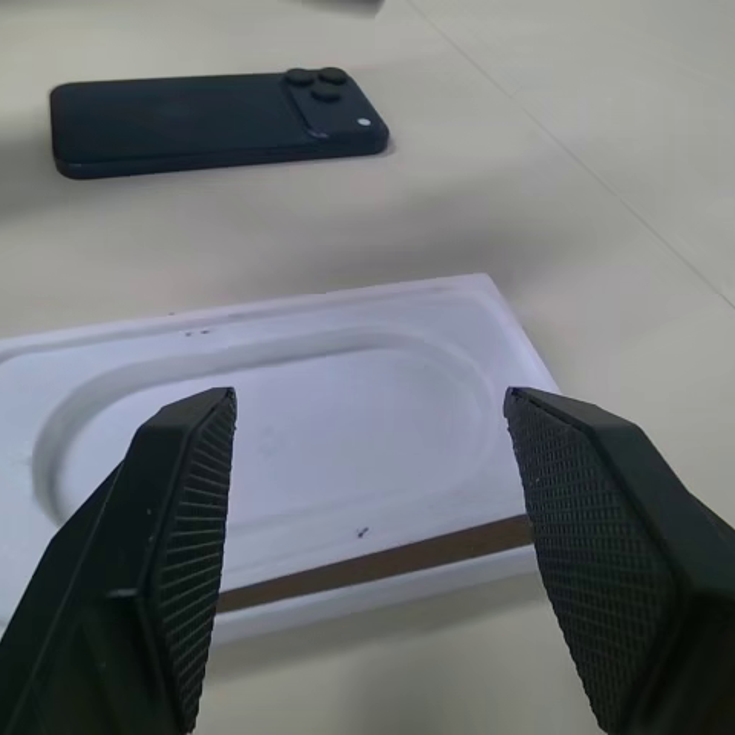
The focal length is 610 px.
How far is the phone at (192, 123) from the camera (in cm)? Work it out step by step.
Actual span ≈ 15.5 cm
Edges: (53, 132), (375, 112)
Span in pixels = √((375 - 53)² + (132 - 112)²) = 323 px
Distance from the camera = focal length · actual span / span in pixels = 610 · 15.5 / 323 = 29.3 cm
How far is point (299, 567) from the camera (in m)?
0.142
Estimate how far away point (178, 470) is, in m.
0.071
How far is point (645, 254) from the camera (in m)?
0.253
